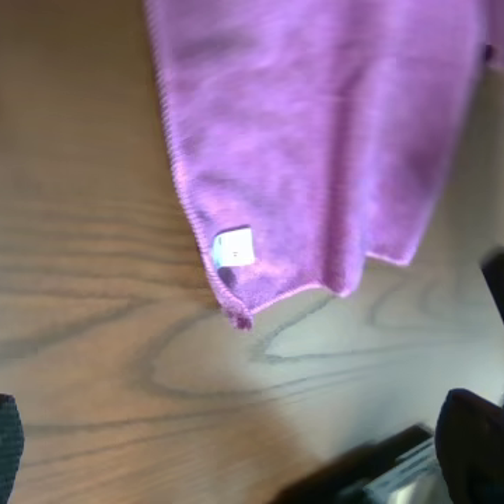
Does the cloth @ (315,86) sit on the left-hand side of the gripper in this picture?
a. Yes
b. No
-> b
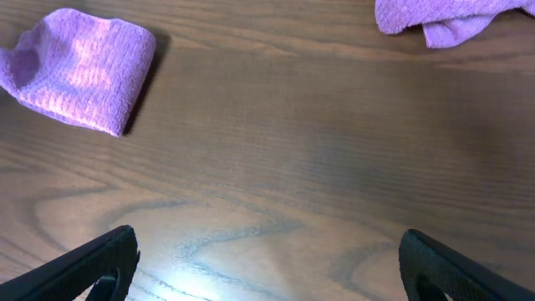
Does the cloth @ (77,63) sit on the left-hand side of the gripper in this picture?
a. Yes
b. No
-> a
